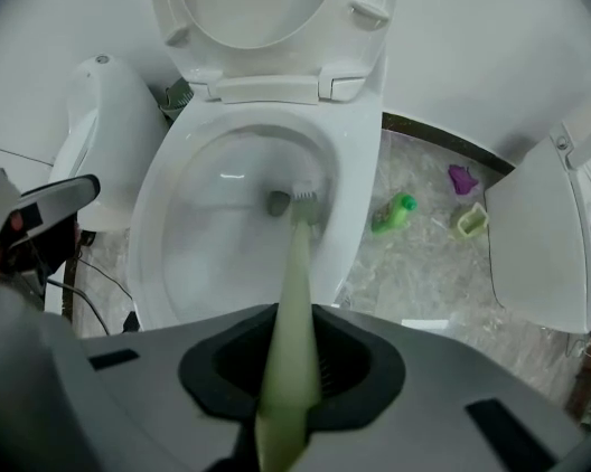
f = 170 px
1. Which is more close to camera, the brush handle @ 290,337 or the spot at 369,283?
brush handle @ 290,337
2. Report the point-to-point distance between the spot at 194,191 and the brush handle @ 290,337. (Unit: centimeters) Leave out the unit.
33.0
3. What depth would a depth sensor at the camera report for the spot at 279,115 in centimeters? Leave out the unit.
24.5
4. How far from the camera would you say the spot at 250,167 is in centimeters? Leave out the unit.
38.7
5. Compute the depth of the spot at 393,151 in camera coordinates. (Unit: centimeters) Leave out the unit.
63.0
6. Next: the spot at 194,191 or the spot at 277,379, which is closer to the camera?
spot at 277,379
7. How far is the spot at 187,310 from me, looking through this camera in centimeters? Leave out the unit.
23.5
